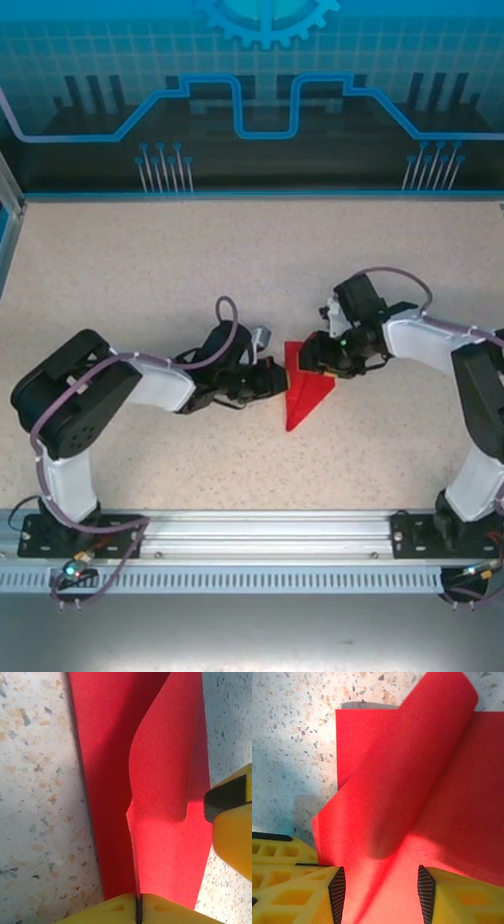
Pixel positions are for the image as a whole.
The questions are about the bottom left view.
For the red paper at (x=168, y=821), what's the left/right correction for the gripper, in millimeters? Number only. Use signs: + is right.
+14
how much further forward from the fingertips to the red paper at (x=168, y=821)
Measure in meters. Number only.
0.042
